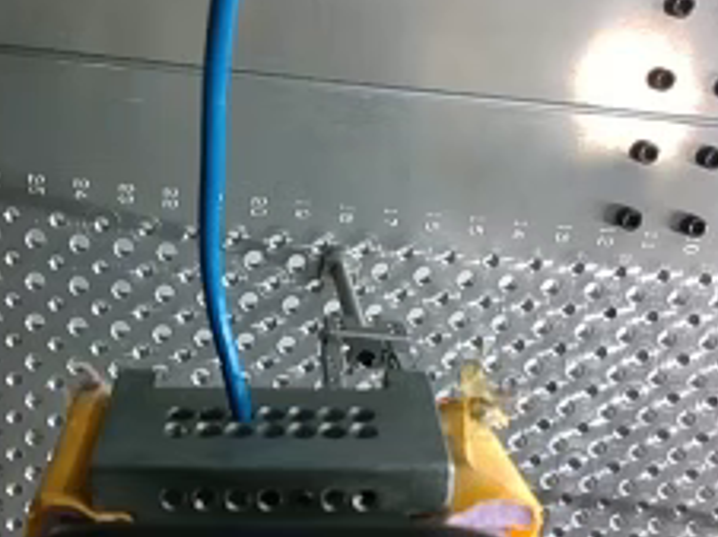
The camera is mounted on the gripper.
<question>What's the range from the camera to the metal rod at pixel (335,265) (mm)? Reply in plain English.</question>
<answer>The metal rod at pixel (335,265) sits 437 mm from the camera.</answer>
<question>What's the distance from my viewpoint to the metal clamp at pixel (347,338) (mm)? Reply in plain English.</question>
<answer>The range from the camera to the metal clamp at pixel (347,338) is 324 mm.</answer>
